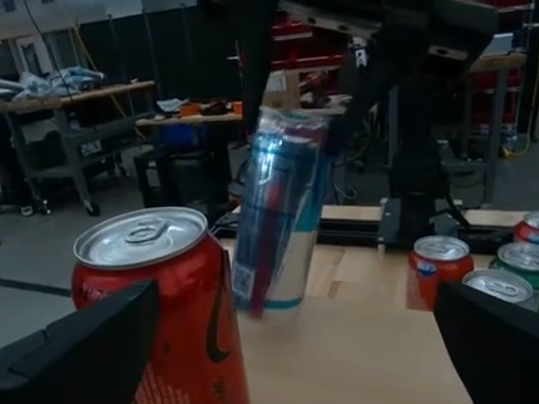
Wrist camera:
Input: Compute the real length of the silver-and-blue can near <288, 168>. Reply in plain English.
Output: I'd put the silver-and-blue can near <288, 168> at 13 cm.
Input: Is the silver-and-blue can near <288, 168> more than 3.8 cm in width?
Output: Yes
Input: Hey, which is nearer the camera, the red can near <152, 244> or the silver-and-blue can near <288, 168>? Reply in plain English.
Output: Closer: the red can
Input: How far from the silver-and-blue can near <288, 168> is the red can near <152, 244>? Reply in plain English.
Output: I get 11 cm.
